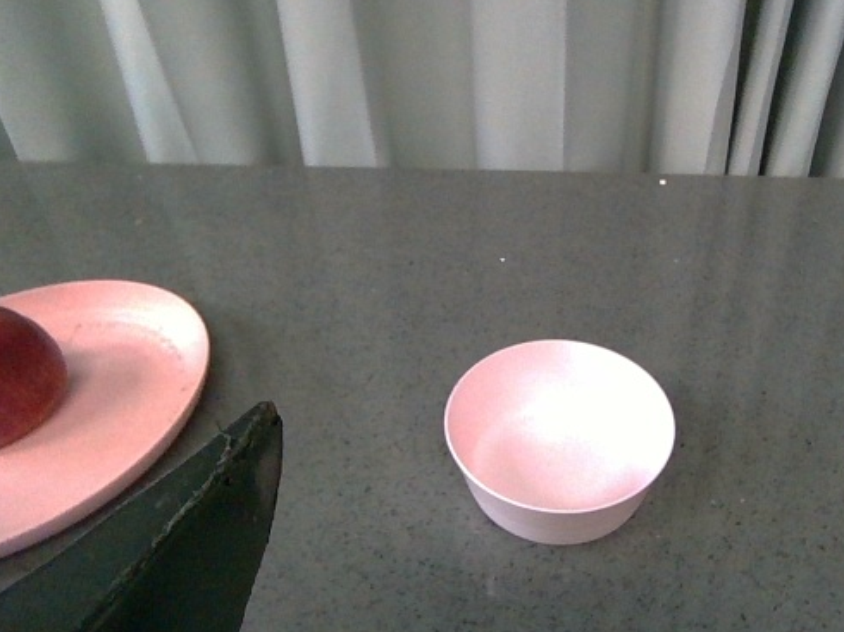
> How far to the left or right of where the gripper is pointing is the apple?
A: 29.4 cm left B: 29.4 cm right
A
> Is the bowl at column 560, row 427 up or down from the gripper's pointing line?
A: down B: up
A
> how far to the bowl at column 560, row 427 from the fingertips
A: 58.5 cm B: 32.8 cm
B
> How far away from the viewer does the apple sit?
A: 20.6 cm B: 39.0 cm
B
